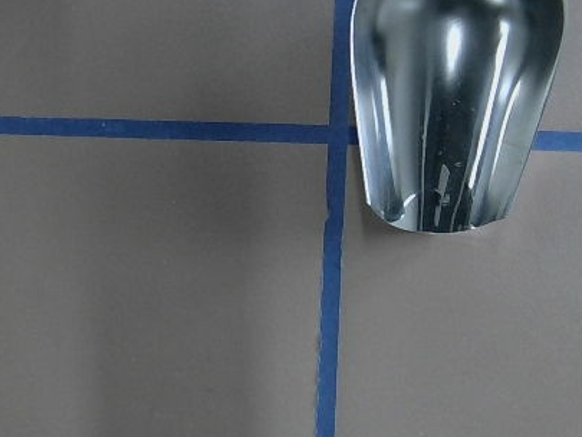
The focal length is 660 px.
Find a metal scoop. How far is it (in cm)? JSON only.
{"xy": [457, 25], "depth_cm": 31.2}
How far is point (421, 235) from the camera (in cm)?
34.7
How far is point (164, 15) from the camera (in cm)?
36.0
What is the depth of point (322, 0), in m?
0.353
